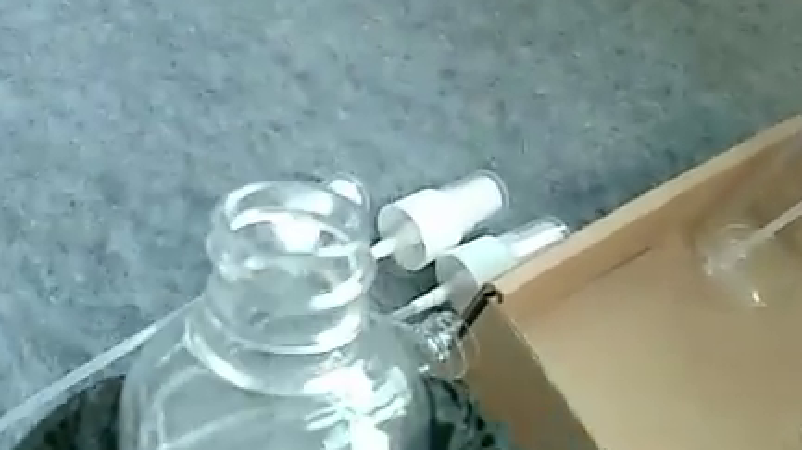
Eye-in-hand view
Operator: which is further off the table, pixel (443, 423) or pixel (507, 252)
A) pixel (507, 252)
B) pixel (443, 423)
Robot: B
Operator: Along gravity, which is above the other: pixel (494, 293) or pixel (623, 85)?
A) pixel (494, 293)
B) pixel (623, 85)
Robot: A
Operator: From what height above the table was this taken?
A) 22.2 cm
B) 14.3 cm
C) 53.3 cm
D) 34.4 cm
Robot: A
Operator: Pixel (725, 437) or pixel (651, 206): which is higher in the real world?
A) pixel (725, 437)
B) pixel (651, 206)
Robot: B
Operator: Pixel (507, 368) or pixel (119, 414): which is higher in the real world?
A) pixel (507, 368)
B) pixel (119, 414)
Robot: B
